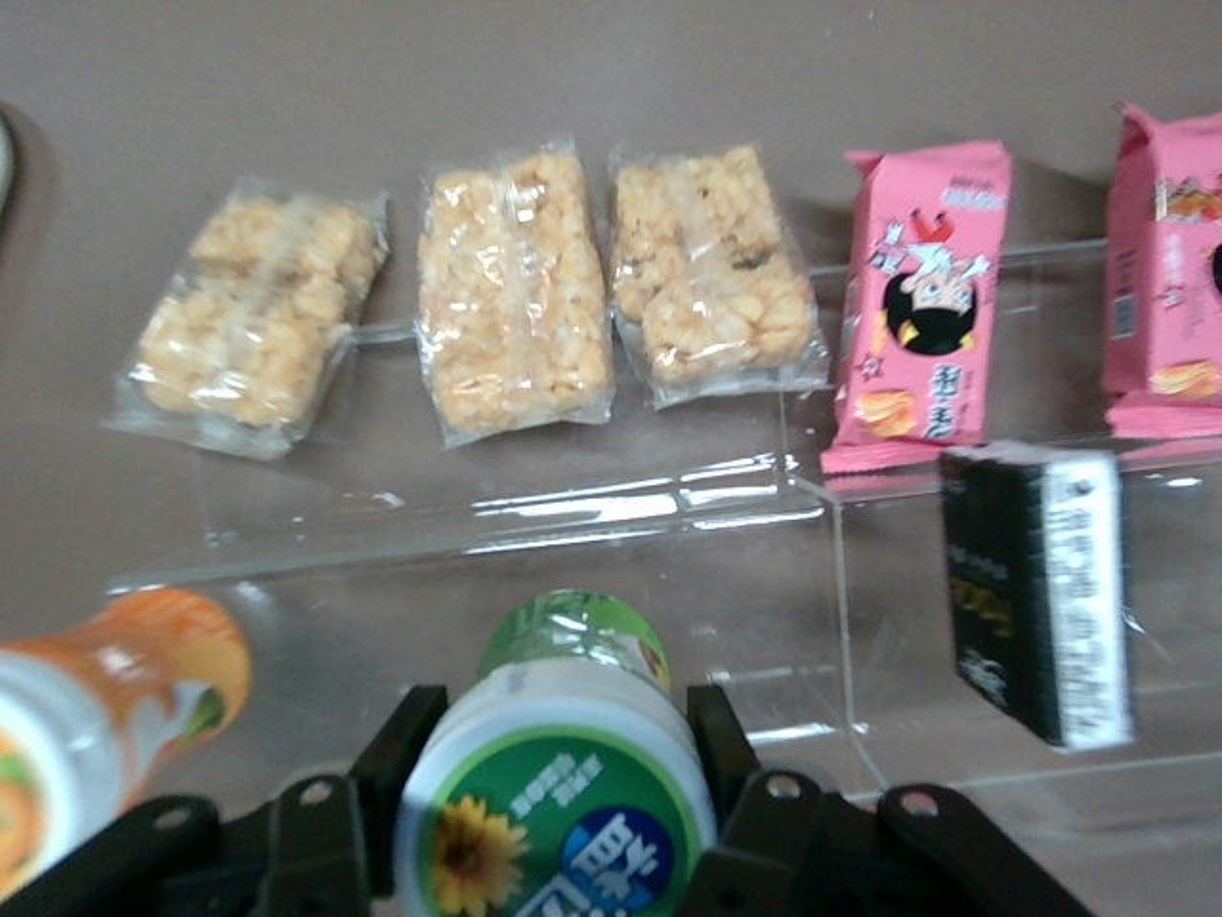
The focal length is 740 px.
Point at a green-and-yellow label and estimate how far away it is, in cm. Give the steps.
Location: (564, 765)
Edges: (424, 822), (695, 822)
Span in the image = 695 − 424 = 271 px
True span ≈ 4.3 cm
Depth = focal length × true span ÷ span in the image = 740 × 4.3 ÷ 271 = 11.7 cm
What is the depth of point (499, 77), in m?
0.311
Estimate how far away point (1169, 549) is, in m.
0.322
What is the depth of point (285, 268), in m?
0.276
